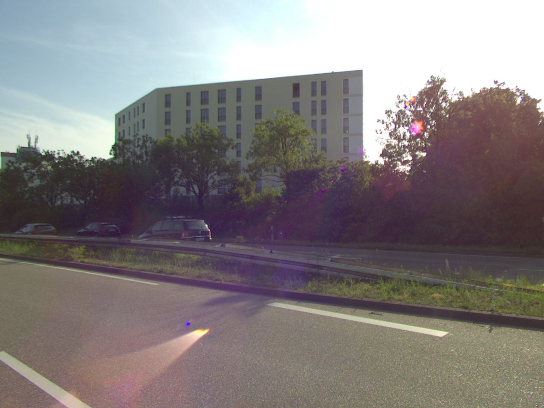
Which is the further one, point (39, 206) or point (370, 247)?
point (39, 206)

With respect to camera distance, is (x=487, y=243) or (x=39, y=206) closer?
(x=487, y=243)

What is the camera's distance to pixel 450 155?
83.8ft

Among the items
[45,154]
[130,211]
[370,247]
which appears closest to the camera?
[370,247]

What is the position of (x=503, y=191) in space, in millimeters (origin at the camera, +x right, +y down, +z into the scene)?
(10677, -578, 18872)

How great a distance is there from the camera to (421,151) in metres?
23.5

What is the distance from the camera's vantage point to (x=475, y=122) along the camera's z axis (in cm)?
2188

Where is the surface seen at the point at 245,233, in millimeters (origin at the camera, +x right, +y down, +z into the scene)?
(-2152, 2342, 34963)

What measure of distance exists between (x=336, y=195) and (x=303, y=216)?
97.0 inches

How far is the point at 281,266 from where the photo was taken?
10.0 m

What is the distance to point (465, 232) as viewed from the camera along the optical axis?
815 inches

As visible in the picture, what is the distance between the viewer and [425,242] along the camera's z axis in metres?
22.1

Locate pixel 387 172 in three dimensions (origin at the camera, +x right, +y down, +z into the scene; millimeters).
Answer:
(7106, -1855, 25499)

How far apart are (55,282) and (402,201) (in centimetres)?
1898

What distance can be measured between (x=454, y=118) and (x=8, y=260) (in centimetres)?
2363

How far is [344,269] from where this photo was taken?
8828mm

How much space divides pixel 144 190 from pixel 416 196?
2934 centimetres

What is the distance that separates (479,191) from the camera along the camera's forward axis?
20206 millimetres

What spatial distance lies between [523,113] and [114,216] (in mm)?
39094

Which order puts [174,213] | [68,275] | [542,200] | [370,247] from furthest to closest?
[174,213] → [370,247] → [542,200] → [68,275]

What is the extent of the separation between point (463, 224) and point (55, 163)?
2014 inches

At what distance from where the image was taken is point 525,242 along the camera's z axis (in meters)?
17.8

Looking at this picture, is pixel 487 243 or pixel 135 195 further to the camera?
pixel 135 195
